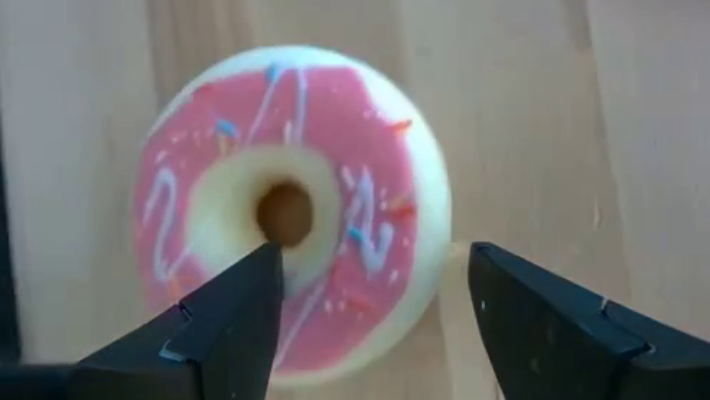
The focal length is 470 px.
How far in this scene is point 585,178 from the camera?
0.116 meters

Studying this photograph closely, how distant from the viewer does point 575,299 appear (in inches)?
3.06

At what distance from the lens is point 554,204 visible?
4.64 inches

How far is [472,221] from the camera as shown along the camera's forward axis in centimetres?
12.2

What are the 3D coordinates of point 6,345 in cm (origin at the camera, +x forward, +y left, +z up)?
(15.2, 11.6, -4.9)

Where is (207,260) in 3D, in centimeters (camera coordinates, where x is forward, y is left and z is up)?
(11.1, 3.5, -1.4)

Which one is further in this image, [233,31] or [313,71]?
[233,31]

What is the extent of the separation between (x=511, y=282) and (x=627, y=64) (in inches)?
2.62

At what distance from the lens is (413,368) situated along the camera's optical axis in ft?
0.411

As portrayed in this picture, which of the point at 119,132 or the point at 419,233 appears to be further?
the point at 119,132

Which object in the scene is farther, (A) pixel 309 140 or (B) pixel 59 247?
(B) pixel 59 247

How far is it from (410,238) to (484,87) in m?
0.048

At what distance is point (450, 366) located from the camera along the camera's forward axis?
12.3cm

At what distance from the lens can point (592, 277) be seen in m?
0.116

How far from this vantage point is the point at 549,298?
0.078 meters

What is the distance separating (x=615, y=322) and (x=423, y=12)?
0.296ft

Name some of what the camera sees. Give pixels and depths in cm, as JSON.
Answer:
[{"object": "pink-iced donut", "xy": [358, 162], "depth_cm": 10.2}]
